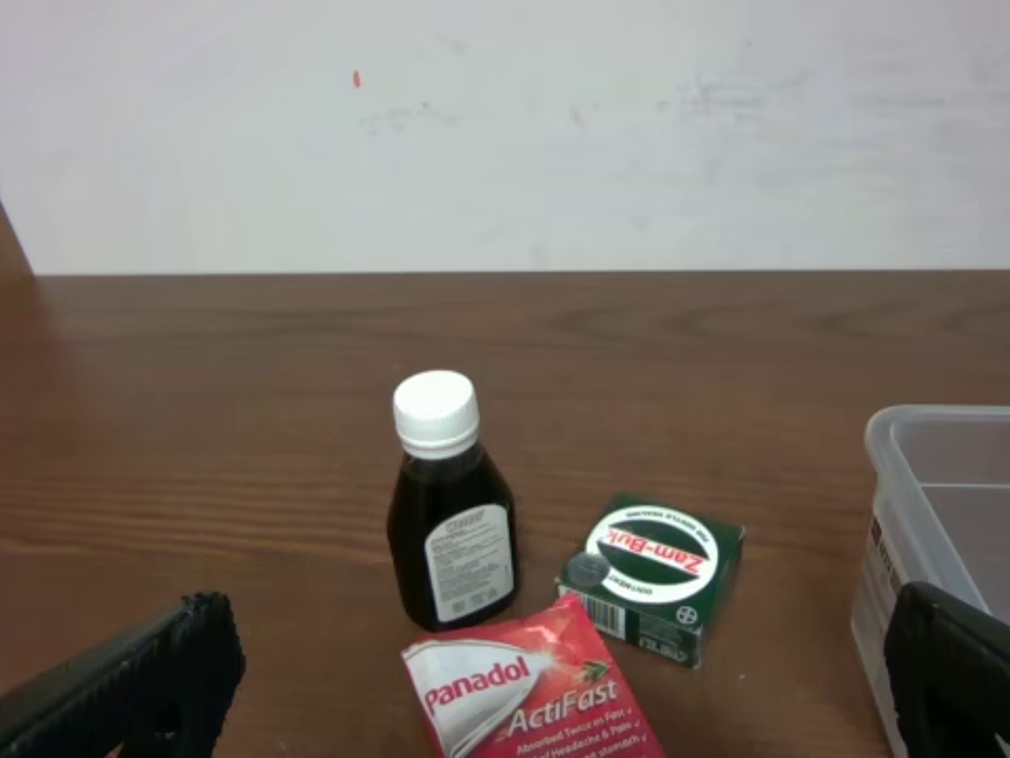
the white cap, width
2.9 centimetres

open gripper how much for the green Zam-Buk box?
6.2 centimetres

